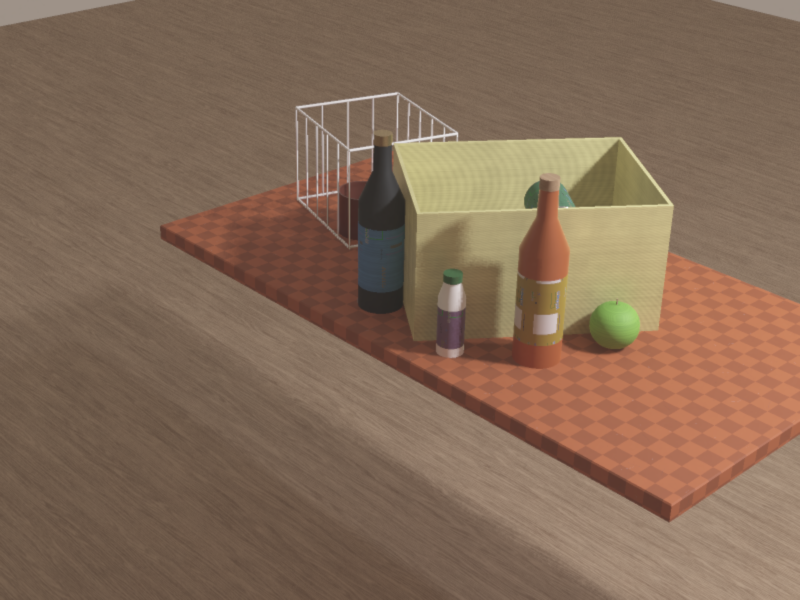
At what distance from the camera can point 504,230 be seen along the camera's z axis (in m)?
2.027

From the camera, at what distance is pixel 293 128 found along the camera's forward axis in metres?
5.161

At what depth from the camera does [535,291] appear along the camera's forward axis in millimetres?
1969

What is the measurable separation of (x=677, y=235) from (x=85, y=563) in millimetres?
2335

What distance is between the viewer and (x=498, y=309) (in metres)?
2.090

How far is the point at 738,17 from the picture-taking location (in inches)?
264.86

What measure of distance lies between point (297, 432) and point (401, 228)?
124.1 cm

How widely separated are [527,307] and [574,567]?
1.014 metres

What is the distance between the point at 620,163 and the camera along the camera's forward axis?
7.543 ft

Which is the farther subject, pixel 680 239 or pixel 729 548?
pixel 680 239

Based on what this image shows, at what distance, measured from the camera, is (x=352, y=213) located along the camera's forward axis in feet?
7.899

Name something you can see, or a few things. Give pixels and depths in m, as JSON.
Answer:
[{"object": "bottle", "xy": [381, 234], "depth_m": 2.110}]

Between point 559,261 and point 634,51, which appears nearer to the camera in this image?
point 559,261

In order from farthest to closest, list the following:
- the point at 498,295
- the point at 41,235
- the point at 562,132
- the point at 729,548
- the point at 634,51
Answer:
the point at 634,51 > the point at 562,132 > the point at 41,235 > the point at 729,548 > the point at 498,295

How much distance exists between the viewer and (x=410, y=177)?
7.503ft

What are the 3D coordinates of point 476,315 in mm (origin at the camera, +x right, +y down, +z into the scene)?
(121, 24, 2090)

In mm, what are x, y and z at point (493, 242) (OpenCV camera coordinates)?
(144, -88, 2034)

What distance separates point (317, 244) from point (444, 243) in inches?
17.44
